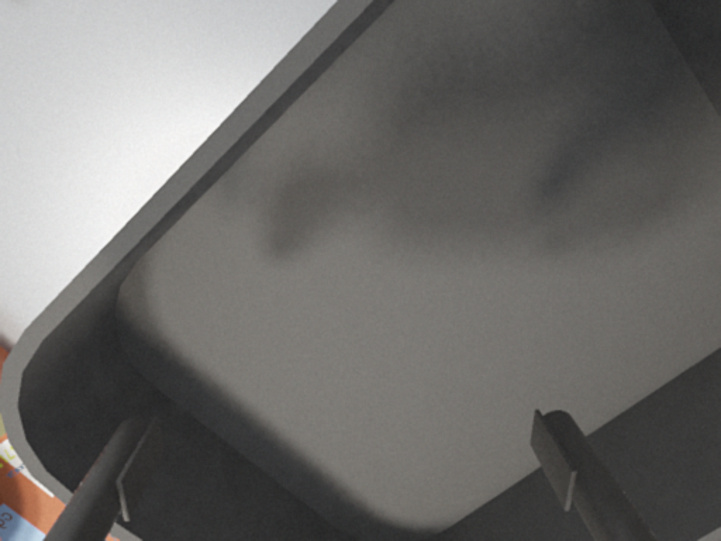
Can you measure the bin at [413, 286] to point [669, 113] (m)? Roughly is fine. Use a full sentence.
As the crow flies, the bin at [413, 286] to point [669, 113] is 0.11 meters.

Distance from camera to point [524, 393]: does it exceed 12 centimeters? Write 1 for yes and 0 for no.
1

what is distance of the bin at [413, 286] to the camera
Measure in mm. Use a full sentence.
Measured from the camera, the bin at [413, 286] is 190 millimeters away.

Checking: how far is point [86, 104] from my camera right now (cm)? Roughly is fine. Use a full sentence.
Point [86, 104] lies at roughly 17 centimeters from the camera.

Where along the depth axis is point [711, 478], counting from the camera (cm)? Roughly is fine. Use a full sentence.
From where the picture was taken, point [711, 478] is about 17 centimeters away.

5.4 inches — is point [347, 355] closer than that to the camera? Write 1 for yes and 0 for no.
0

